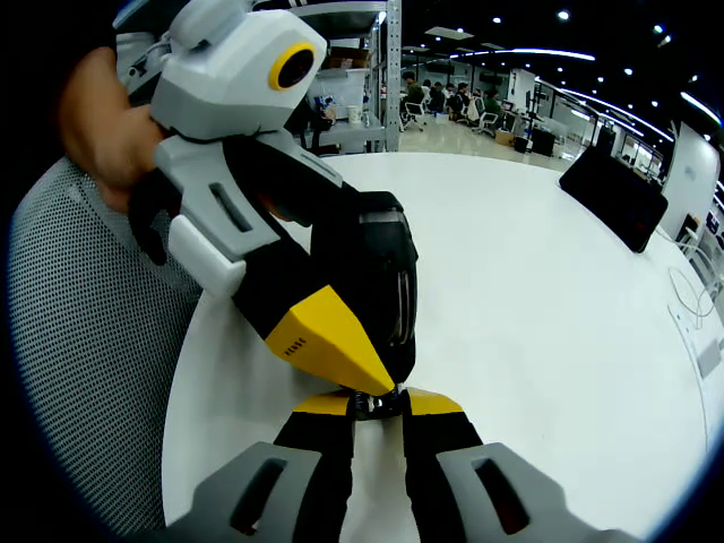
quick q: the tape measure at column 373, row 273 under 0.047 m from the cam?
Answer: Nope
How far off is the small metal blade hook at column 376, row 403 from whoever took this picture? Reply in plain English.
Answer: Along the camera's viewing axis, the small metal blade hook at column 376, row 403 is 10.9 cm out.
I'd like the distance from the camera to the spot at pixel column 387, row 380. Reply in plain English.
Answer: Measured from the camera, the spot at pixel column 387, row 380 is 8.8 cm away.
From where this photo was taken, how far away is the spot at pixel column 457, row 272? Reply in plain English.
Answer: The estimated depth of the spot at pixel column 457, row 272 from the camera is 18.9 cm.
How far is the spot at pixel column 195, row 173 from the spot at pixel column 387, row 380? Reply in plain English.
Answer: In the real scene, the spot at pixel column 195, row 173 and the spot at pixel column 387, row 380 are separated by 11.0 cm, point to point.
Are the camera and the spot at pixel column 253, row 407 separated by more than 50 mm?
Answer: Yep
